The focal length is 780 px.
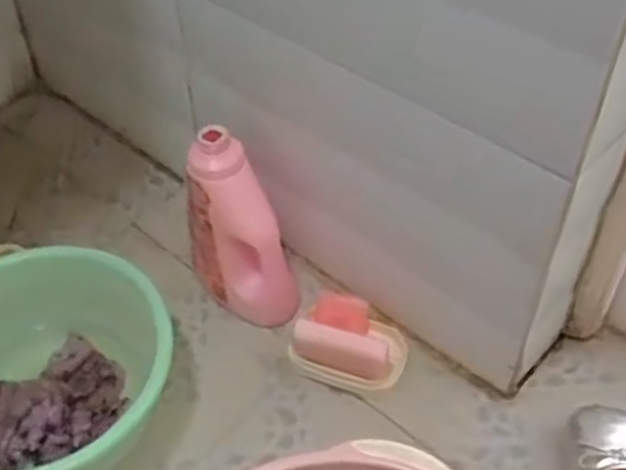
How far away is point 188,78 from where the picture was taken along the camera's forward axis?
3.001 ft

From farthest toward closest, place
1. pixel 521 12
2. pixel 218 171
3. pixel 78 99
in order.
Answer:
1. pixel 78 99
2. pixel 218 171
3. pixel 521 12

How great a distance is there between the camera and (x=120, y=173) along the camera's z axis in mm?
1098

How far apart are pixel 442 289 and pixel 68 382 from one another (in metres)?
0.40

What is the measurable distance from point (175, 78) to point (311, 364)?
0.38 metres

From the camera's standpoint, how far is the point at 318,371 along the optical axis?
32.85 inches

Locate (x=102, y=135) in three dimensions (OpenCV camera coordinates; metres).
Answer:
(-0.305, -0.143, 1.115)

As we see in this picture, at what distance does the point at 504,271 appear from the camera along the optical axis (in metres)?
0.71

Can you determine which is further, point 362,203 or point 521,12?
point 362,203

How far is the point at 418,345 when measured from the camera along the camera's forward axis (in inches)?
34.03

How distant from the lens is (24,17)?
1.14m

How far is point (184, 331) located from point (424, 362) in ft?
0.88

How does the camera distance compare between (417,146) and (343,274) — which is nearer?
(417,146)

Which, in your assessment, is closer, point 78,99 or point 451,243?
point 451,243

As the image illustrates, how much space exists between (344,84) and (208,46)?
0.669ft

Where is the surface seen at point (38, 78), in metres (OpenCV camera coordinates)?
(-0.439, -0.251, 1.228)

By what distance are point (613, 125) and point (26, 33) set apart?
895 millimetres

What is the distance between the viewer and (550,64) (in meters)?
0.57

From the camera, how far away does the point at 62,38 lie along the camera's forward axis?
3.638 feet

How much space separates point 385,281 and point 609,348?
25.3 cm

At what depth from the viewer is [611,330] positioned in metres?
0.88

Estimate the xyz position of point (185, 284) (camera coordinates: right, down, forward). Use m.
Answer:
(-0.154, 0.059, 0.938)

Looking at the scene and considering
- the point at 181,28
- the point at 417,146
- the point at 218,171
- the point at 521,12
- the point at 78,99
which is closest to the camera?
the point at 521,12
